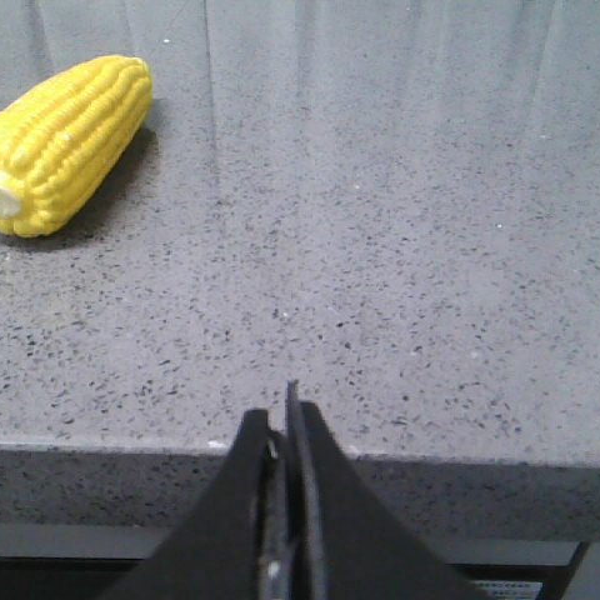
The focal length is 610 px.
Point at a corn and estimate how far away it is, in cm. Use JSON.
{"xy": [34, 161], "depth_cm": 24.5}
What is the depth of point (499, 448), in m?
0.174
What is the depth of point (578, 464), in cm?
17.0
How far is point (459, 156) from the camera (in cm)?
33.4
